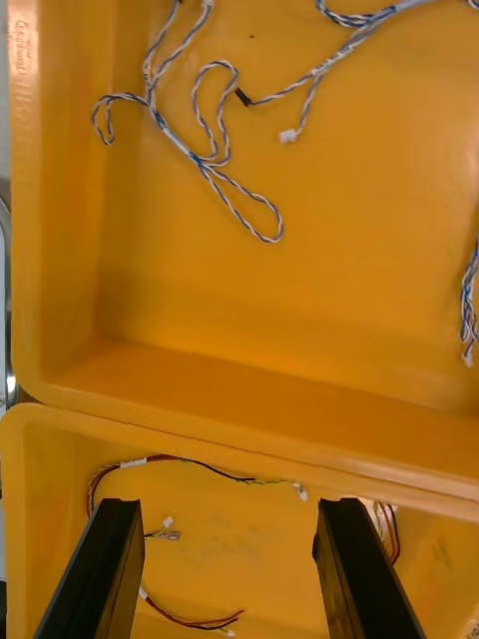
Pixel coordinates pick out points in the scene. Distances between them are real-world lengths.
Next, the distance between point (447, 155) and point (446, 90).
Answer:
33 mm.
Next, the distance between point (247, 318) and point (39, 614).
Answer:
320 mm.
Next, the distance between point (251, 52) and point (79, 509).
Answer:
375 mm.
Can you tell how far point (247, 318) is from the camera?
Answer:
268 mm.
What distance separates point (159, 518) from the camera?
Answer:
344 mm.
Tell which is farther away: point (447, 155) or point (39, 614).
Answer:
Point (39, 614).
